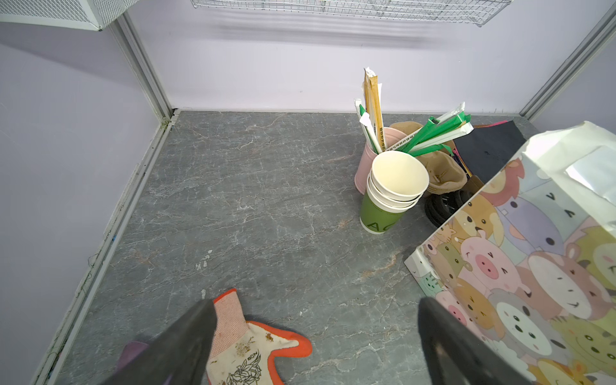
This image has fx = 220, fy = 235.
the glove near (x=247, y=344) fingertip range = 27cm
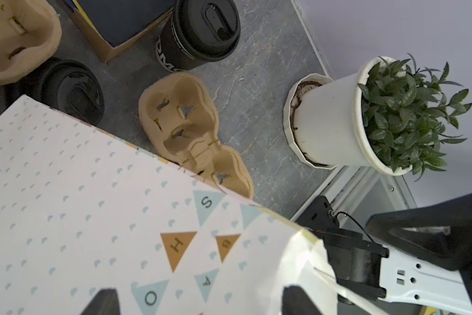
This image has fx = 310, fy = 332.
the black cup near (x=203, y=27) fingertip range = 30cm
